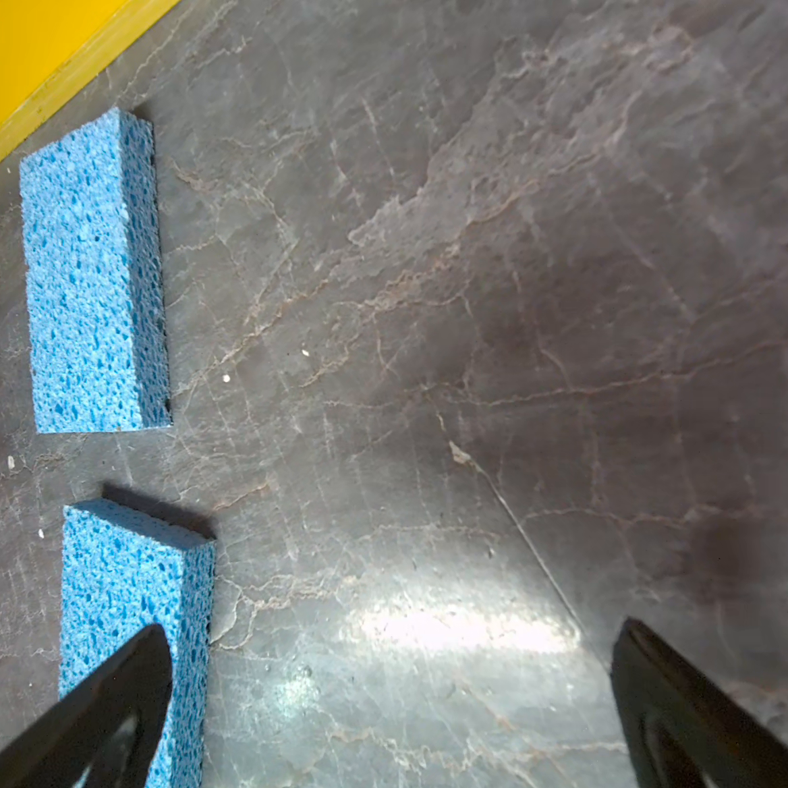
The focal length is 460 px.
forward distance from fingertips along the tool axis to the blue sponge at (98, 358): 0.114 meters
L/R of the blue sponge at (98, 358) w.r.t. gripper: left
